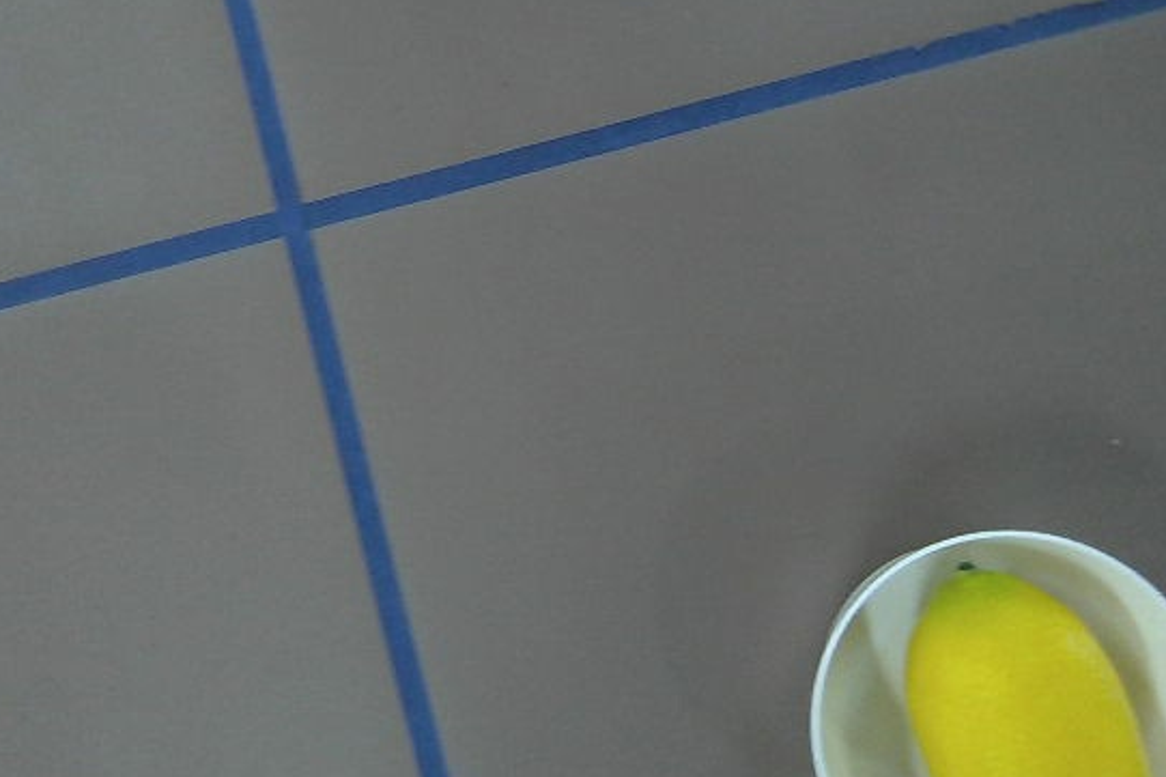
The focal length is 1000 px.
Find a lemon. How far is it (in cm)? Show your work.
Position in the image: (1022, 713)
Endpoints: (906, 681), (1119, 681)
Size in pixels = 1119 - 906 = 213 px
Actual size ≈ 6.2 cm
Distance = focal length · actual size / size in pixels = 1000 · 6.2 / 213 = 29.1 cm
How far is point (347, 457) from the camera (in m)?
0.36
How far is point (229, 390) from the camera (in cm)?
36.1
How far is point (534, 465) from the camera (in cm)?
35.4
